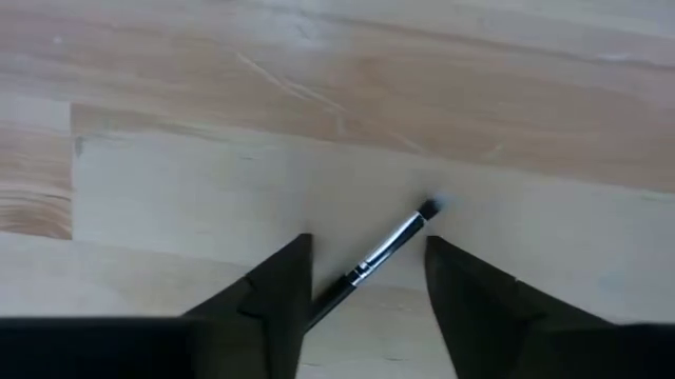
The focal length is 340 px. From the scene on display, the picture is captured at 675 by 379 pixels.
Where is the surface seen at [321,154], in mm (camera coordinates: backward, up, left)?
(-100, 11, 5)

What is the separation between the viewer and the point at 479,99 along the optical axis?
0.318 ft

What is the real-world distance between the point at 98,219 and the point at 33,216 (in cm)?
1.9

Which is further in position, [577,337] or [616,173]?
[616,173]

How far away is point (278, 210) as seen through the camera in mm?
103

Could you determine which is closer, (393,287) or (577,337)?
(577,337)

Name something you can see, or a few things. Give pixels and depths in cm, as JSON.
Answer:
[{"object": "thin dark-handled brush", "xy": [392, 242], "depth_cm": 10.5}]

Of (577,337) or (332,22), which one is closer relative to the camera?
(577,337)

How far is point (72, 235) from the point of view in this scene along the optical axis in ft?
0.347

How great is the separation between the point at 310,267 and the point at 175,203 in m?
0.045

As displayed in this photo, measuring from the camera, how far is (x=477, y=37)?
9.3cm

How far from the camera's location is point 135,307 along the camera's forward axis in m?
0.111

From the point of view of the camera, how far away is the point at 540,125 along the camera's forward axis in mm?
99

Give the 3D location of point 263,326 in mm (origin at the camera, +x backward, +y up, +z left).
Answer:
(-60, -24, 13)

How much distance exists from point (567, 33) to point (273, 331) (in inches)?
4.21

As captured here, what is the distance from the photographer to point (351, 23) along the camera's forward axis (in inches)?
3.64

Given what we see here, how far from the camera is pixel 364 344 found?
0.113 m

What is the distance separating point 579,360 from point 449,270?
39mm
